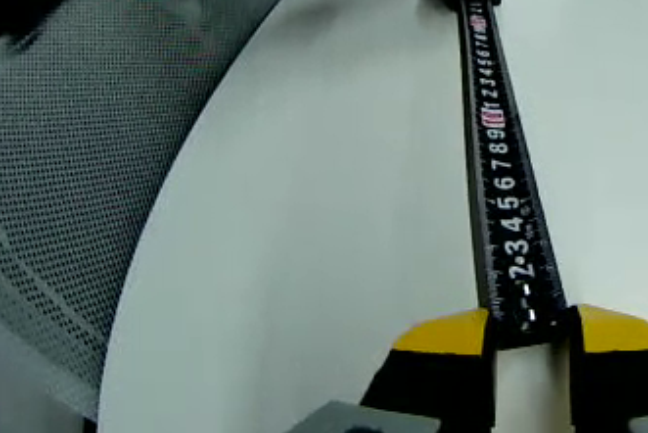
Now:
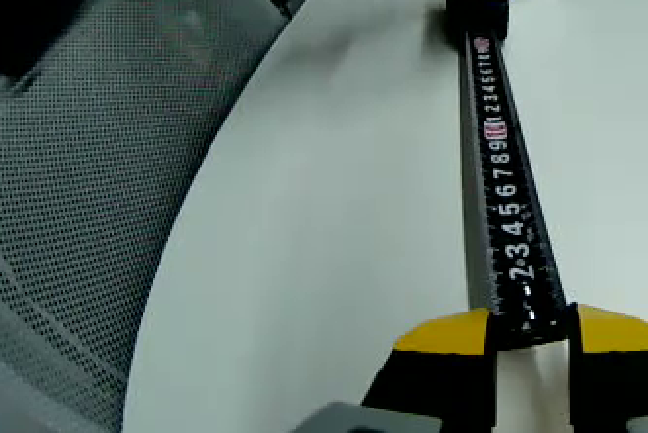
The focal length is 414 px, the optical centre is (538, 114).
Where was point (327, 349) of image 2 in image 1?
[309, 300]
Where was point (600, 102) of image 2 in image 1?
[594, 56]
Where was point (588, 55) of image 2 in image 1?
[582, 15]
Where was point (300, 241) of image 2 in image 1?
[287, 193]
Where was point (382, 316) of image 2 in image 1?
[367, 264]
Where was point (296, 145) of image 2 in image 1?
[287, 104]
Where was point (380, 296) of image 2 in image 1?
[366, 244]
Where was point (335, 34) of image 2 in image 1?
[330, 3]
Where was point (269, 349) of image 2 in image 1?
[249, 303]
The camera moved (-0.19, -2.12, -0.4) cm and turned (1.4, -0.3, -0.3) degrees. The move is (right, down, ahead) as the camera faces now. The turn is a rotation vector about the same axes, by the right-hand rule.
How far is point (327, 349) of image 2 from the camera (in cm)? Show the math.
In image 1: (309, 300)
Lens distortion: too large to triangulate
Estimated depth ≈ 13.0 cm
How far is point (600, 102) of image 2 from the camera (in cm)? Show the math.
In image 1: (594, 56)
Lens distortion: small
Without the rotation = (594, 56) rotated by (-1.4, 0.3, 0.3) degrees = (596, 67)
Parallax in y = 67 - 102 = -35 px
Pixels from centre = 67 - 114 = -47 px
Depth = (focal length * move down - pixels from centre * move ahead) / parallax = (414 * (-2.12) - (-47) * (-0.4)) / (-35) = (-877.68 - 18.8) / (-35) = -896.48 / (-35) = 25.6 cm
